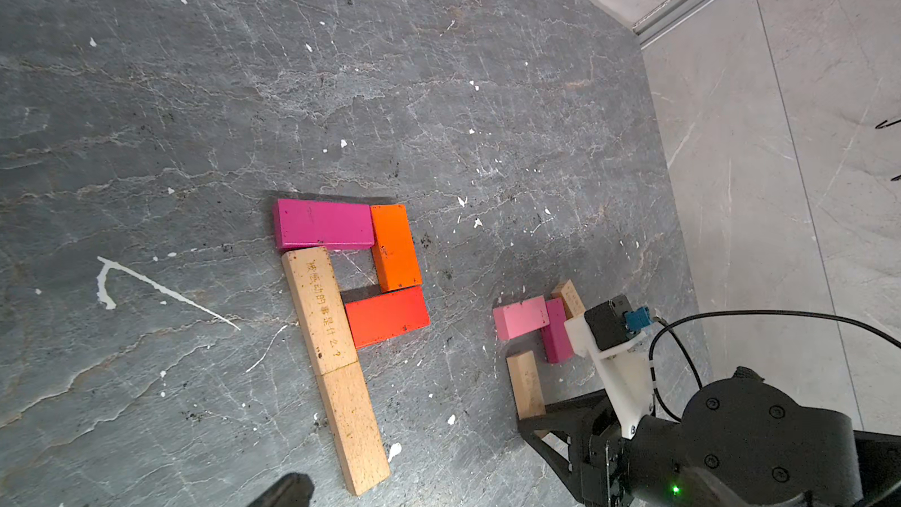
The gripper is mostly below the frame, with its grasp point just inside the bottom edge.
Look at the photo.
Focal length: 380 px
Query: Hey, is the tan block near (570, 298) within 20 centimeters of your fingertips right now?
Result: No
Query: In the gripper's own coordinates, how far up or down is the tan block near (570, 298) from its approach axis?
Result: 11.2 centimeters down
